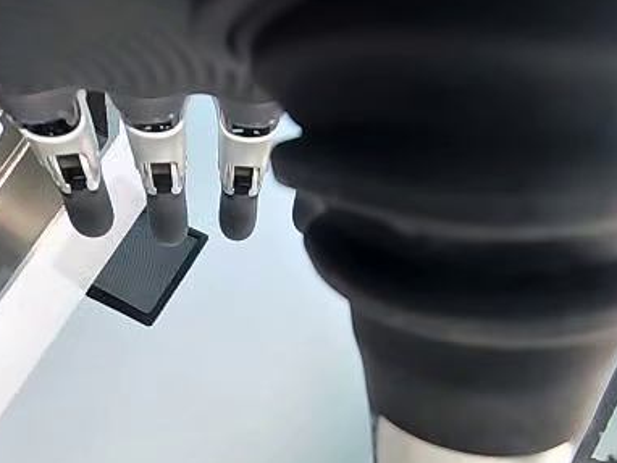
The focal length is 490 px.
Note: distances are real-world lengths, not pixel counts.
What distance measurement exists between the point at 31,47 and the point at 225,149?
0.262ft

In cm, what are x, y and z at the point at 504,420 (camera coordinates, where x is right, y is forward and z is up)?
(2.4, 5.9, -2.3)

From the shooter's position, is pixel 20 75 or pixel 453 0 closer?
pixel 453 0

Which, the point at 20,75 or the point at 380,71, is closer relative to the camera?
the point at 380,71

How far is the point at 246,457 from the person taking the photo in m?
1.477

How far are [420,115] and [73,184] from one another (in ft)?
0.381

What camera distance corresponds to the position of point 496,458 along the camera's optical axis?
61 millimetres

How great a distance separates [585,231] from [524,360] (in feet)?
0.056

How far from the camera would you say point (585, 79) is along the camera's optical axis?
0.056 m

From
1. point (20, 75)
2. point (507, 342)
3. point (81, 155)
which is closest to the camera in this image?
point (507, 342)

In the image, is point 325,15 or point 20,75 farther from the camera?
point 20,75

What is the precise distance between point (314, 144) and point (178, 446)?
1.556 m

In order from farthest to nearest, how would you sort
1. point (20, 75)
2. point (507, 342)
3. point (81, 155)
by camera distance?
point (81, 155) > point (20, 75) > point (507, 342)

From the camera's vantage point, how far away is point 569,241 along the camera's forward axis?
0.062 meters

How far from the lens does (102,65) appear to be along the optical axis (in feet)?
0.268

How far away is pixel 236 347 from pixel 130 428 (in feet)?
1.305

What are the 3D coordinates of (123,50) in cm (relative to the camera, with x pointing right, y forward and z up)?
(-2.9, 7.9, 2.9)

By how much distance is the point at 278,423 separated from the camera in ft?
5.020

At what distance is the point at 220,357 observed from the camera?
150.5 cm

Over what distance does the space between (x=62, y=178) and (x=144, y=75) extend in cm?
7.1

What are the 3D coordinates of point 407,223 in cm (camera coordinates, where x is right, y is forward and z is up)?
(1.2, 6.2, 0.1)

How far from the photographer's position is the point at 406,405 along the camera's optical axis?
0.062 metres

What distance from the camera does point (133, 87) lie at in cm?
8.7
